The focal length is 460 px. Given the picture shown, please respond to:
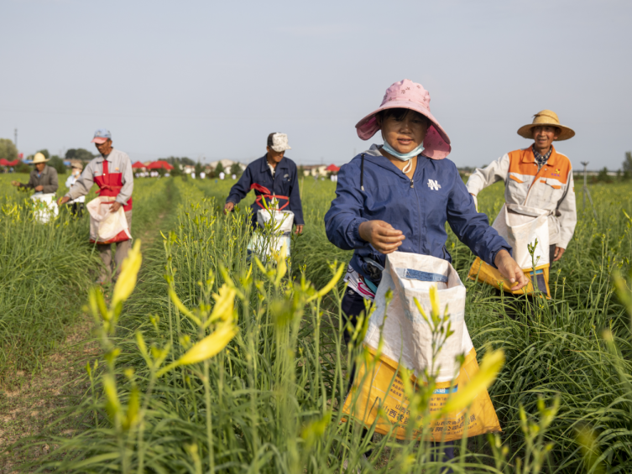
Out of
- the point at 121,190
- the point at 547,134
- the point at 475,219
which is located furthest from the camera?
the point at 121,190

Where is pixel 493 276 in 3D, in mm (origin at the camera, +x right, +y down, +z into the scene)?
(1131, 250, 2952)

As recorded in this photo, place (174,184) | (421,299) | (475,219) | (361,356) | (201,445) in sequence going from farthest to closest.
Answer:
(174,184) → (475,219) → (421,299) → (201,445) → (361,356)

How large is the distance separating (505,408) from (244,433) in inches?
64.5

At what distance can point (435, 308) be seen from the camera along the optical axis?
94 cm

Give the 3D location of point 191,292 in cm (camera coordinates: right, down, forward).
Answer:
(-71, 32, 263)

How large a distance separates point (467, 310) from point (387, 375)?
4.69 ft

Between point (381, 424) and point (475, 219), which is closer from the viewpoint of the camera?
point (381, 424)

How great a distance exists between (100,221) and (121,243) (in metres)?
0.33

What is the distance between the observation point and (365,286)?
1902 millimetres

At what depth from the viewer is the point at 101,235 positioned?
474cm

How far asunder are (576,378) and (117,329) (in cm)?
263

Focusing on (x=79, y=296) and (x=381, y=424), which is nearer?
(x=381, y=424)

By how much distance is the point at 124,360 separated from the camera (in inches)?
85.4

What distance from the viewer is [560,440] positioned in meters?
1.98

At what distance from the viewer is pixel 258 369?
1.62 m

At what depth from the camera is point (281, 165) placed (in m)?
4.35

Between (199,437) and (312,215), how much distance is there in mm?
5711

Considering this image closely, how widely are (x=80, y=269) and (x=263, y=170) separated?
1.96 meters

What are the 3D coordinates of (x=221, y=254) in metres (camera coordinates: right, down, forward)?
(-0.59, 0.11, 2.89)

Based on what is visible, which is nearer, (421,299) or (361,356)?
(361,356)

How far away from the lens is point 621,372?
161cm

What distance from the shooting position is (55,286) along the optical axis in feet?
12.0
